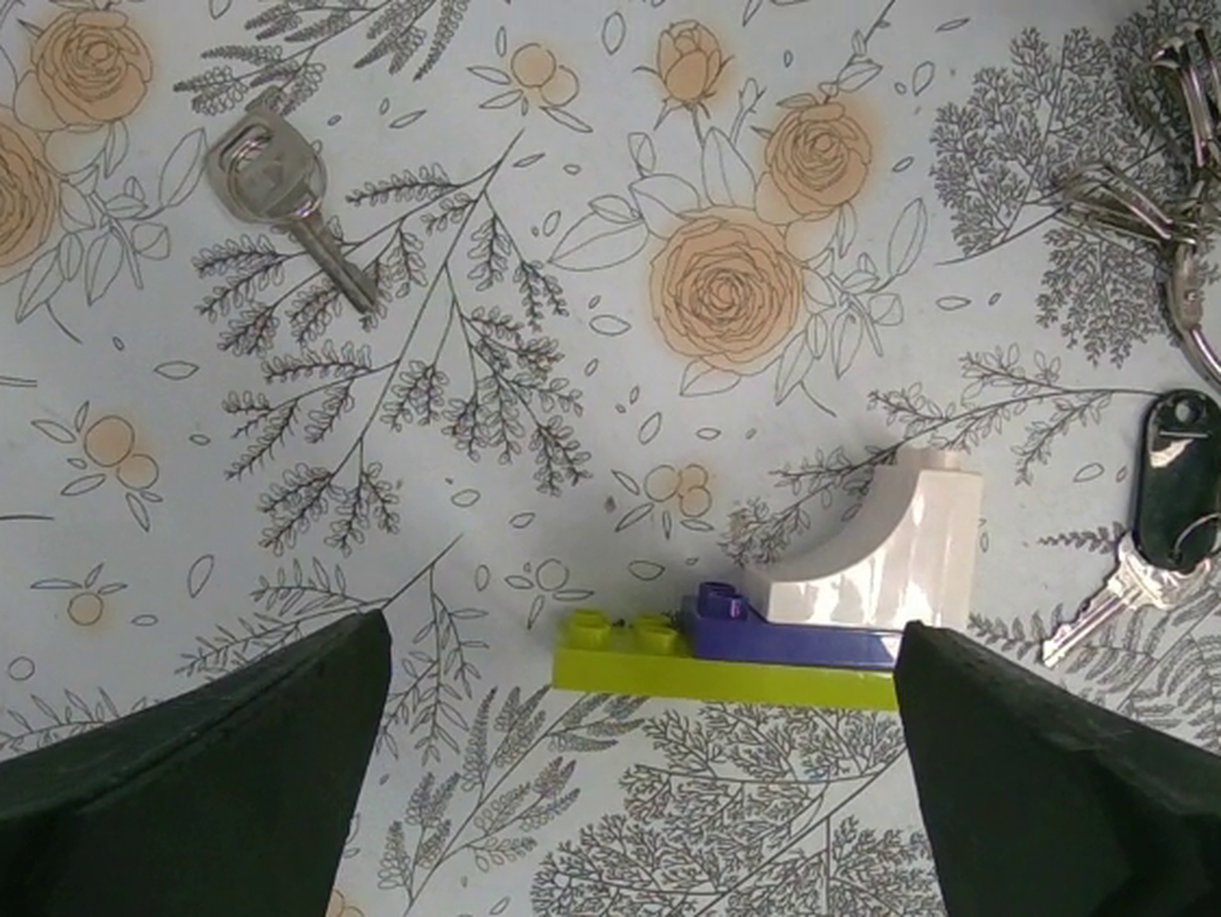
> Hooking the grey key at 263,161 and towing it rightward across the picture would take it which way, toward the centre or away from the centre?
Toward the centre
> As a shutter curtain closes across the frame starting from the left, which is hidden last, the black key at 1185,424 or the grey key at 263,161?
The black key
